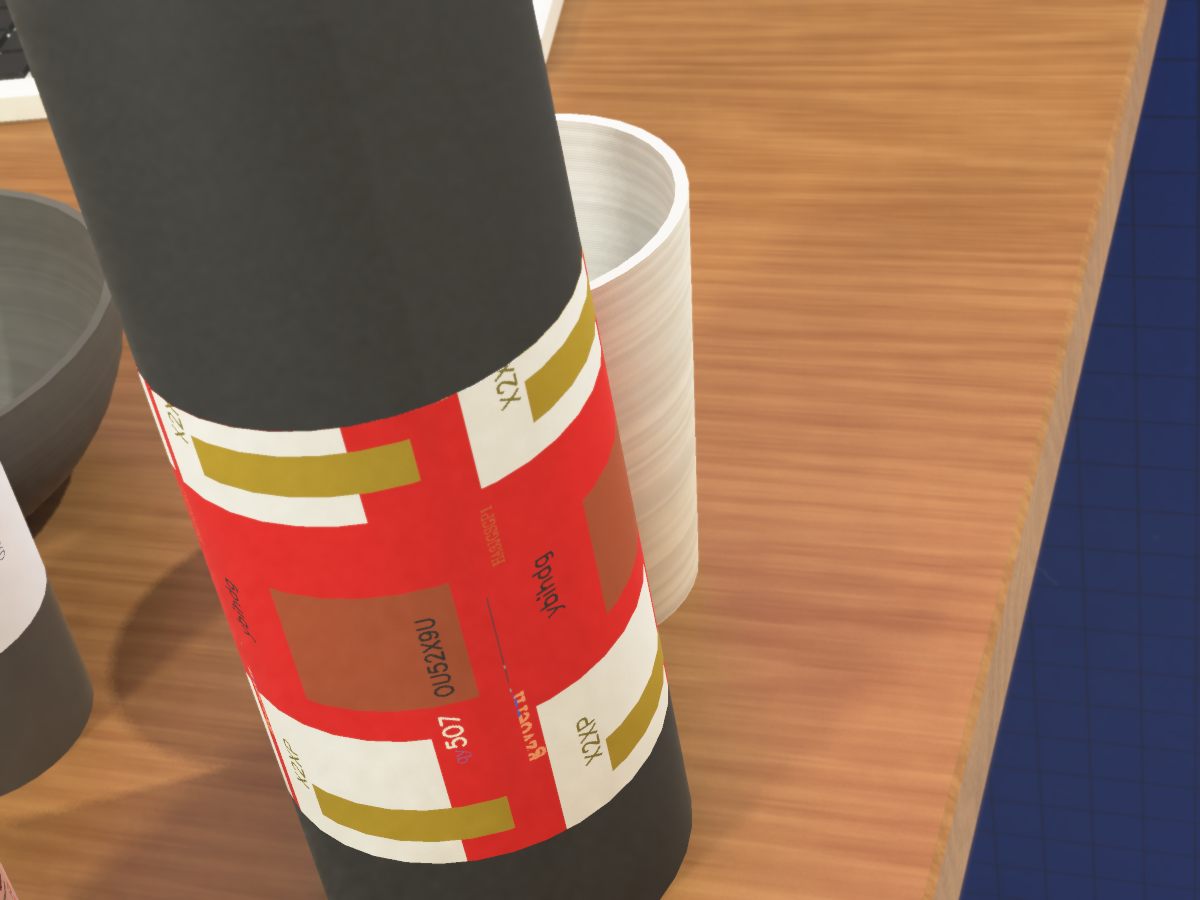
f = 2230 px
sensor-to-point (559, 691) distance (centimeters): 44.5
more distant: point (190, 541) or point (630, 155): point (190, 541)
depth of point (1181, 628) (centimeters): 111.8
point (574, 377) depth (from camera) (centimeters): 41.8
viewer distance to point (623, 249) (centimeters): 56.0
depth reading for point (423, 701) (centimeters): 43.4
